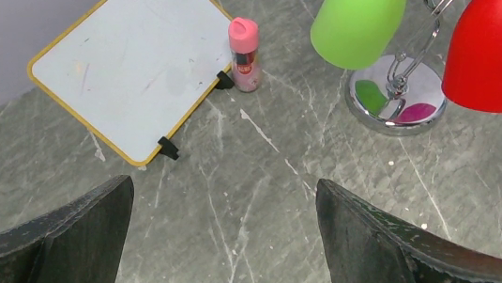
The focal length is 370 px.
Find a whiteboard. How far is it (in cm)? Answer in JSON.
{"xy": [130, 70], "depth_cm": 54.8}
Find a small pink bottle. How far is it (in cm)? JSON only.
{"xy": [243, 31], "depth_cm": 50.3}
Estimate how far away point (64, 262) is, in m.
0.088
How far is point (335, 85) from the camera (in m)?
0.599
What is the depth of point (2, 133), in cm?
62.4
